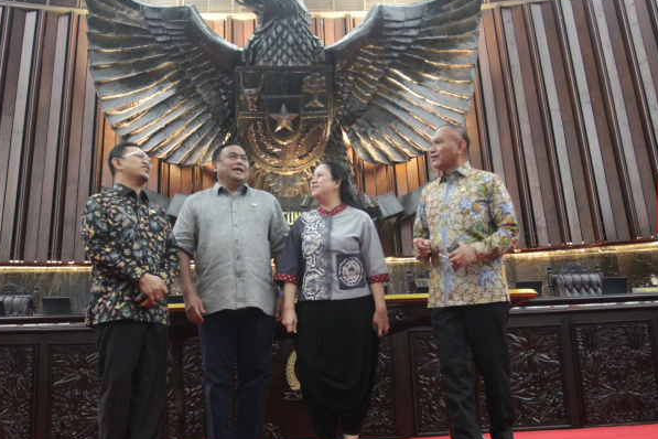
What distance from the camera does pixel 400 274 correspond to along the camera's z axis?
20.6 ft

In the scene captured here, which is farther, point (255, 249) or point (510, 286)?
point (510, 286)

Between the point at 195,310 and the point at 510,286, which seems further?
the point at 510,286

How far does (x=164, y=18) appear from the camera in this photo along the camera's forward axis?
5.32 metres

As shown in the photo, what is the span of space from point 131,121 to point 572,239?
476 centimetres

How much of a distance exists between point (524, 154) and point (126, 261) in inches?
218

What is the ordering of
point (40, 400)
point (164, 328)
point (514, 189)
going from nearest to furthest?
point (164, 328)
point (40, 400)
point (514, 189)

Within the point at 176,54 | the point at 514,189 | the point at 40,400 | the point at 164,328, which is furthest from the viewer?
the point at 514,189

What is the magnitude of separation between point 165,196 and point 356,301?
435 cm

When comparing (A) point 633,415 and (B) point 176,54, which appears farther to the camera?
(B) point 176,54

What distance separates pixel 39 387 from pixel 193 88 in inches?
131

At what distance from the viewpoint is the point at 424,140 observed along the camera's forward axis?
605 cm

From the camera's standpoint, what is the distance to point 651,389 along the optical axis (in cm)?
360

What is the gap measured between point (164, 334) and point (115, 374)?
0.77 ft

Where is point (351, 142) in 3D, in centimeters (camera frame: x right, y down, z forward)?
(23, -80, 612)

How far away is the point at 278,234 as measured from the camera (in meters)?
2.51

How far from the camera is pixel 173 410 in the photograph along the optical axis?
10.9 feet

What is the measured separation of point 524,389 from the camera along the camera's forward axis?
355 cm

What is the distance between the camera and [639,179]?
6.45m

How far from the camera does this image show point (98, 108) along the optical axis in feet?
21.0

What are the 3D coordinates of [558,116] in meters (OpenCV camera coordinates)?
(2.59, -1.17, 6.69)

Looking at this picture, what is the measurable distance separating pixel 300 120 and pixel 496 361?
3.75 m

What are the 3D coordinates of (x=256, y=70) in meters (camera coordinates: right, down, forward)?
(-0.67, -1.37, 5.33)
